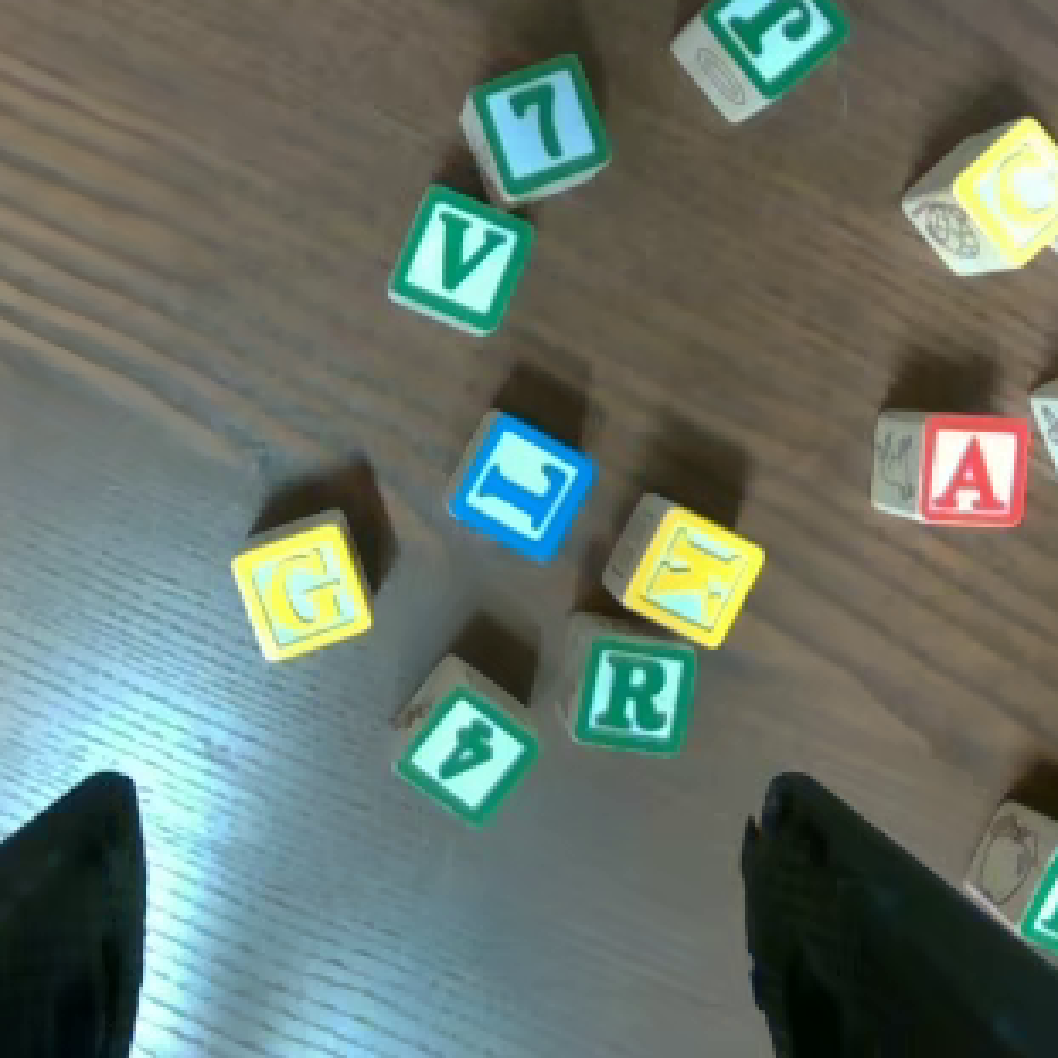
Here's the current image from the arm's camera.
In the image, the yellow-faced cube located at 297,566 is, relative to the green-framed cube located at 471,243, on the left.
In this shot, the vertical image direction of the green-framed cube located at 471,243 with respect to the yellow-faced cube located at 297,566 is up.
